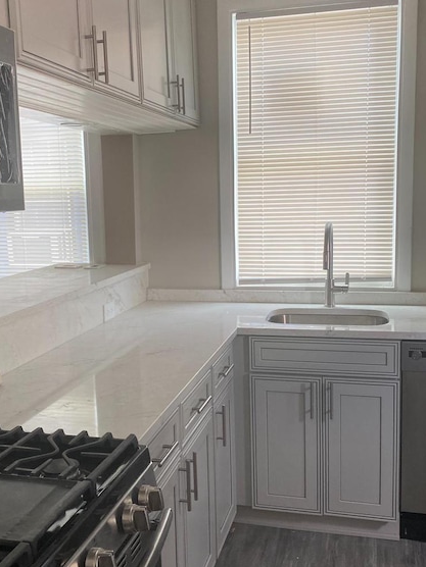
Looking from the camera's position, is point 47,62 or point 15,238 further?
point 15,238

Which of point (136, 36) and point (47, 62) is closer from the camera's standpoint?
point (47, 62)

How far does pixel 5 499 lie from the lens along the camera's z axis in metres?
1.18

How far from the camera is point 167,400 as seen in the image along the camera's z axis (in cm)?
183

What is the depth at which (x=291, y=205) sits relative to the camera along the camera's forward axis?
3301 millimetres

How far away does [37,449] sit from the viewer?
4.67 feet

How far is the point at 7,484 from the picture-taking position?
1.24m

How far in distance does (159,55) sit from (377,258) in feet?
4.68

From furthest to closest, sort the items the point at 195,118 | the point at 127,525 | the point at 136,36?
the point at 195,118
the point at 136,36
the point at 127,525

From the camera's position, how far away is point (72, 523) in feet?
3.67

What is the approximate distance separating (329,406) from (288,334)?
341 mm

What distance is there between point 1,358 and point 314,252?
5.81 feet

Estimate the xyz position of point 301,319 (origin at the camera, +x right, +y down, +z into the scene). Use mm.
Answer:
(434, 178, 3198)

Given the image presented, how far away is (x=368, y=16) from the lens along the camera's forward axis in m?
3.09

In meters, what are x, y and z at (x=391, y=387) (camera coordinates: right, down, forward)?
(0.72, 0.42, 2.65)

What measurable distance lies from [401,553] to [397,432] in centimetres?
48

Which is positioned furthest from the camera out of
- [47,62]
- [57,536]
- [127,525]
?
[47,62]

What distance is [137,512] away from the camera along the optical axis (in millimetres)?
1280

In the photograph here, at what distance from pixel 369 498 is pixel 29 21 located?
219cm

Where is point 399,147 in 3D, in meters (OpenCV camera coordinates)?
(0.89, -0.65, 3.12)

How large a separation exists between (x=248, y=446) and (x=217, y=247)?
107cm

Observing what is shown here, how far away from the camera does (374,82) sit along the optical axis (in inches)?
123
